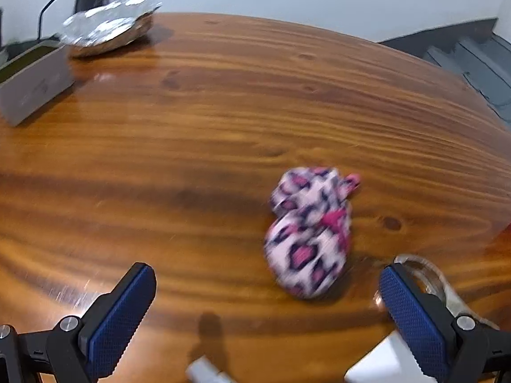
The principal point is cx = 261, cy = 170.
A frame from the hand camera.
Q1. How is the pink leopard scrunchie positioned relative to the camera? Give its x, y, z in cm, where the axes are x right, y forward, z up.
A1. (2.1, 14.3, -3.2)

